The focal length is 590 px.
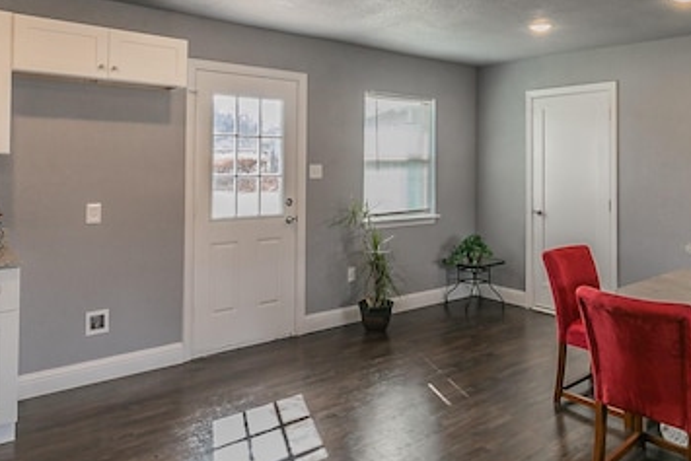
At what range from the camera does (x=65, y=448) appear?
321 centimetres

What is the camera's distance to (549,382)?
12.5ft

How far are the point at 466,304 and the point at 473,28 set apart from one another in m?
2.80

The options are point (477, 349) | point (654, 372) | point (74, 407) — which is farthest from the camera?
point (477, 349)

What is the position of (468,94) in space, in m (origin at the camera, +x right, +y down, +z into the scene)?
(1.30, -1.44, 6.00)

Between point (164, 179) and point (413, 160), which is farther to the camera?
point (413, 160)

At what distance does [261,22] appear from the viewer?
14.2 feet

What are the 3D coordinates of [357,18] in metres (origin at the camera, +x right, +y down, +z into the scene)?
(0.09, -1.53, 4.12)

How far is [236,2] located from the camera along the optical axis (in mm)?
3836

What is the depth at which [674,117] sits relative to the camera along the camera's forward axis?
445 centimetres

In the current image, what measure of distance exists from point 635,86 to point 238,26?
3287 mm

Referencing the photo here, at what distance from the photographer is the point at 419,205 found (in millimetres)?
5828

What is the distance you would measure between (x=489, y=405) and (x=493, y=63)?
3.62 metres

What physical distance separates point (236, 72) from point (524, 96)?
9.25 ft

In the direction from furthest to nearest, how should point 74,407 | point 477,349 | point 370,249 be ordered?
point 370,249
point 477,349
point 74,407

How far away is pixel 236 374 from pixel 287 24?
253cm

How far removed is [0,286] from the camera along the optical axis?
3134 millimetres

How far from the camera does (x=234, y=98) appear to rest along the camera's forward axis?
4.51m

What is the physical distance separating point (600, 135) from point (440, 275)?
2.08 meters

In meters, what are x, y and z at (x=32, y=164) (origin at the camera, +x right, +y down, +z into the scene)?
(-1.87, -0.42, 3.75)

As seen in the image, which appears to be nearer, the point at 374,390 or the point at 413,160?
the point at 374,390

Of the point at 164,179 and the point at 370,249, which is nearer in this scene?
the point at 164,179

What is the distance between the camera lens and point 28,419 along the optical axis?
356 cm
